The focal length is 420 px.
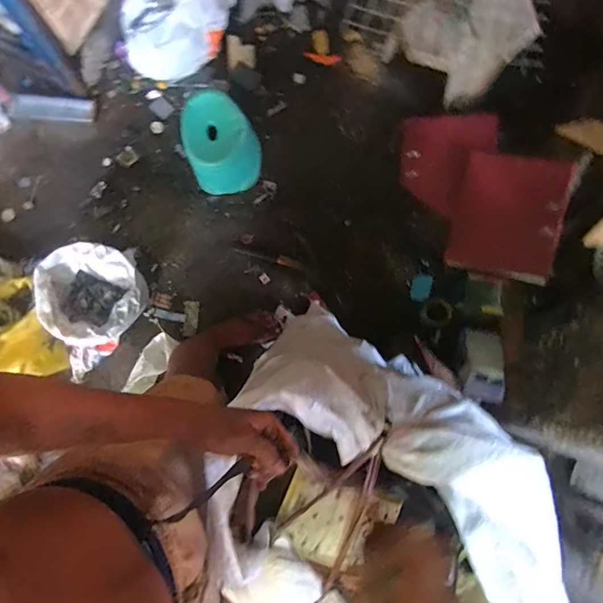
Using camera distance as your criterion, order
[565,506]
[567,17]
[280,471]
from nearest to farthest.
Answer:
[280,471]
[565,506]
[567,17]

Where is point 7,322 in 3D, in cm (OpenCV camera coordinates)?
(-87.9, 6.2, 126.8)

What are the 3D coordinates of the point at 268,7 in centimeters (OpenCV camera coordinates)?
(-11.2, -100.8, 145.2)

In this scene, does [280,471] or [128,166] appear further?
[128,166]

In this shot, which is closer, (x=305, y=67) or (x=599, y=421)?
(x=599, y=421)

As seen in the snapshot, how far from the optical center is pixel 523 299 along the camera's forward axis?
127.3 centimetres

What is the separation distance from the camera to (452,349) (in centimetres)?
127.8

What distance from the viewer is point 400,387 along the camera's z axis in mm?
821

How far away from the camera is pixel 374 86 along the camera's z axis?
4.728ft

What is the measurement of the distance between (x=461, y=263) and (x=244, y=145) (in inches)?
29.92

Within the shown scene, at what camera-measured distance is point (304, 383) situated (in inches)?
27.86

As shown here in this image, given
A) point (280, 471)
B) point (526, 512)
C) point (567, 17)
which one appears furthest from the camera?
point (567, 17)

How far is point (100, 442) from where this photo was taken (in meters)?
0.427

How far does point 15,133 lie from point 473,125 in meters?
1.494

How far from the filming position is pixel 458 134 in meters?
1.316

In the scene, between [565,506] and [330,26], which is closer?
[565,506]

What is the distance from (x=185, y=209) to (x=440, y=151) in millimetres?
863

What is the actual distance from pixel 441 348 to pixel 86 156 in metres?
1.341

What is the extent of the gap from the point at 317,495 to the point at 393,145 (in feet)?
3.715

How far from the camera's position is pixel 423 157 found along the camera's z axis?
4.462 feet

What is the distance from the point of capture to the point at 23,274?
4.350 ft

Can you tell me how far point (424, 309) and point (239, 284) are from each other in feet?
1.978

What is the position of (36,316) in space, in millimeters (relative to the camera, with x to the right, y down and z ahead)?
(-751, 43, 1203)
